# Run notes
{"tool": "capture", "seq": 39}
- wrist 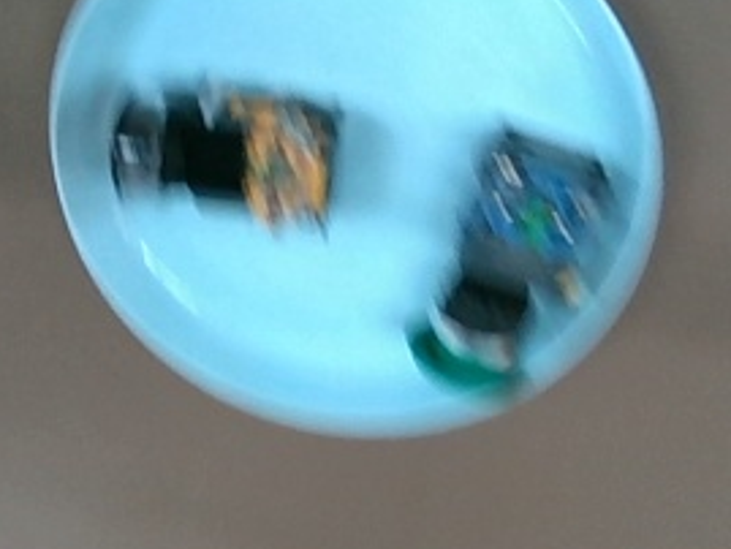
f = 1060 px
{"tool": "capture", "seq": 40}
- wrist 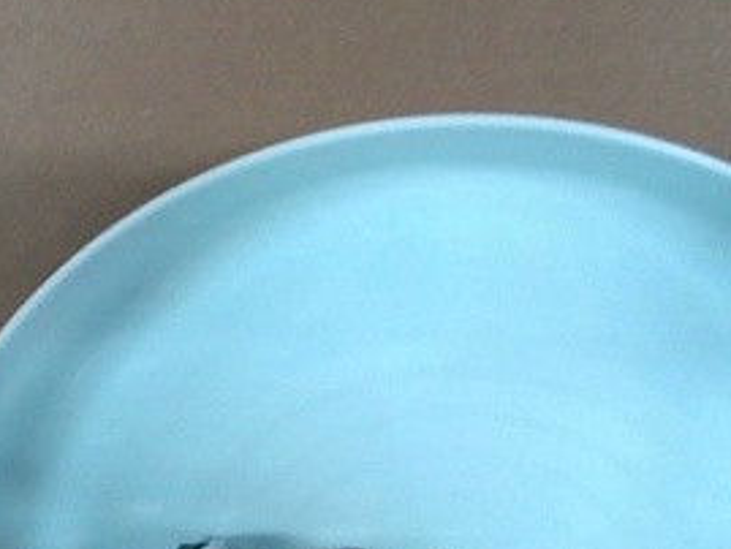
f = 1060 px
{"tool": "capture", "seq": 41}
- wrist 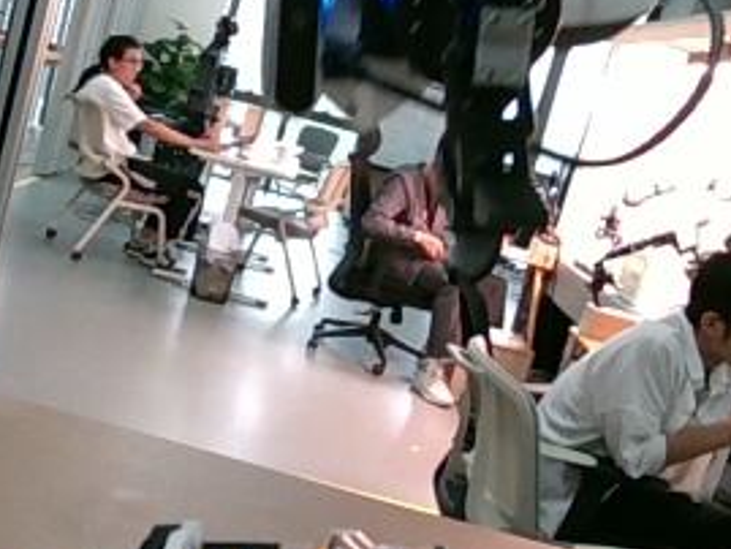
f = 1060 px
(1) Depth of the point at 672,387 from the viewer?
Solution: about 94.7 inches
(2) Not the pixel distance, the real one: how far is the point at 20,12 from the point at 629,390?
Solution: about 65.4 inches
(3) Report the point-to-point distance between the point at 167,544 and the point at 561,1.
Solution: about 15.8 inches
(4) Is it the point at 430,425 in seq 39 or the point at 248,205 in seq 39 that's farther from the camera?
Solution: the point at 430,425 in seq 39
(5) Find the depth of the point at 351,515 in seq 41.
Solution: about 53.8 inches
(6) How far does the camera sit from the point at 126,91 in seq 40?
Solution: about 6.6 inches
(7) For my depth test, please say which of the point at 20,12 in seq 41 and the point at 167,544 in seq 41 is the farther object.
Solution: the point at 20,12 in seq 41
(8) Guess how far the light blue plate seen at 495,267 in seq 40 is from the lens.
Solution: about 6.6 inches
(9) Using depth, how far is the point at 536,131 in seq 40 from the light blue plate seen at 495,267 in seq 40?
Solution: about 1.1 inches
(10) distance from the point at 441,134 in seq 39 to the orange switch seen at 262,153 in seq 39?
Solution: about 2.2 inches
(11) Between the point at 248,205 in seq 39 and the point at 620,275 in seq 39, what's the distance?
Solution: about 4.5 inches
